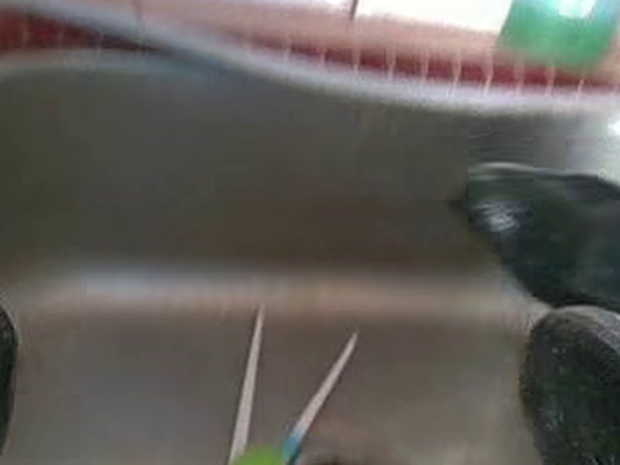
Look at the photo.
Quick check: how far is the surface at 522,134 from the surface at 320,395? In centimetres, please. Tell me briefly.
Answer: Approximately 18.1 cm.
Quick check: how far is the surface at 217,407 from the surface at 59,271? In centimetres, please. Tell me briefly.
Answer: Approximately 11.0 cm.
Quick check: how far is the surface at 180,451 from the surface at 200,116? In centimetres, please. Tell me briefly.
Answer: Approximately 16.8 cm.
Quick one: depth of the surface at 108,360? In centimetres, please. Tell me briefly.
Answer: Approximately 41.6 cm.
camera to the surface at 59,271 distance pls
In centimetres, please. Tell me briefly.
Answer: The camera is 42.0 cm from the surface at 59,271.
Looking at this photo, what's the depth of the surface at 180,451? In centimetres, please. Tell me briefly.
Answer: 38.7 cm.
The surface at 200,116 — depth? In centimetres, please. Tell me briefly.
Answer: Maybe 41.3 cm.
